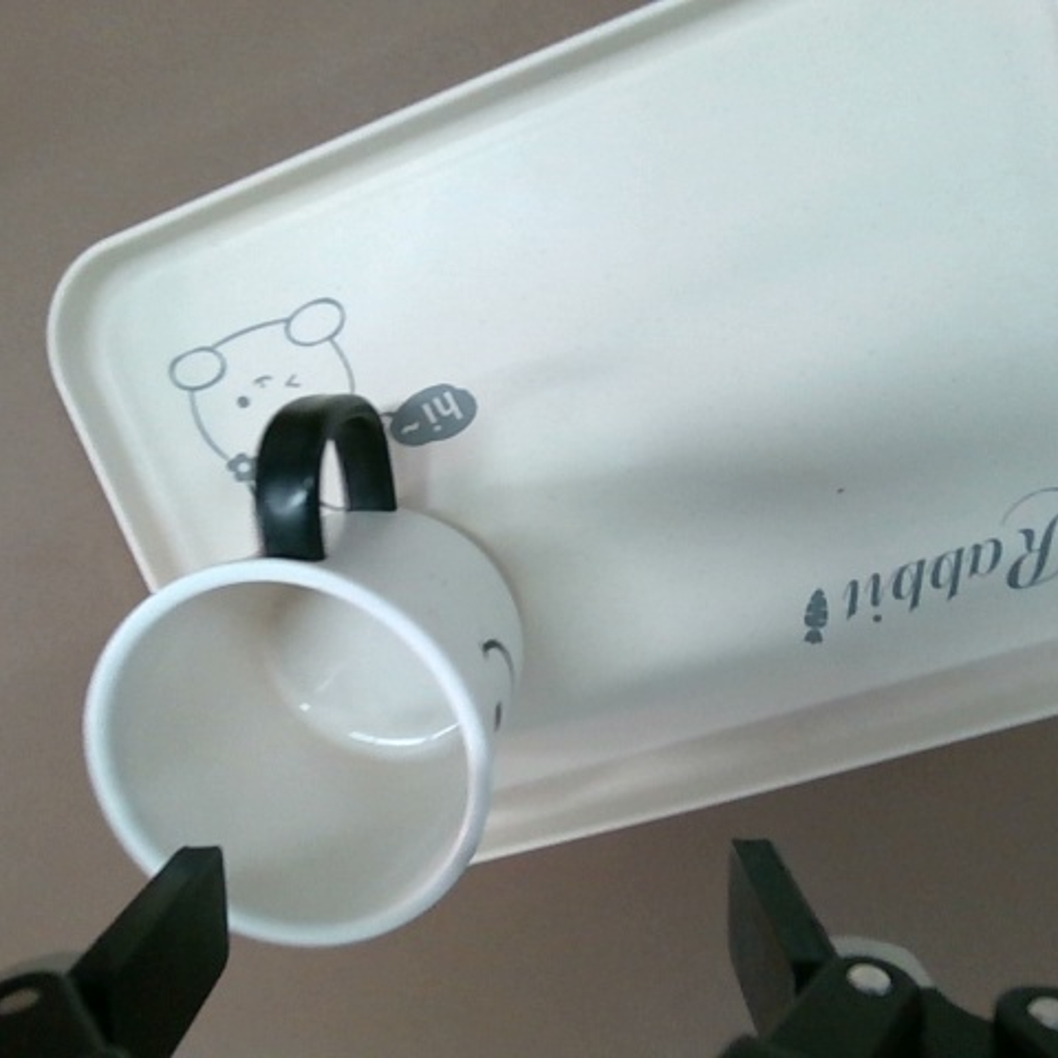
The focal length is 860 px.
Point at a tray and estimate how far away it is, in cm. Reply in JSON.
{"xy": [765, 318], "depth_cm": 24.3}
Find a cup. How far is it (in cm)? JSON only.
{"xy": [296, 706], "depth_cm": 28.3}
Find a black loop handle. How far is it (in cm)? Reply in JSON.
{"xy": [296, 439], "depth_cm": 19.6}
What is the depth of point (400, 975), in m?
0.308
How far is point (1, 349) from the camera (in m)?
0.271
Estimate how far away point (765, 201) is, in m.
0.235
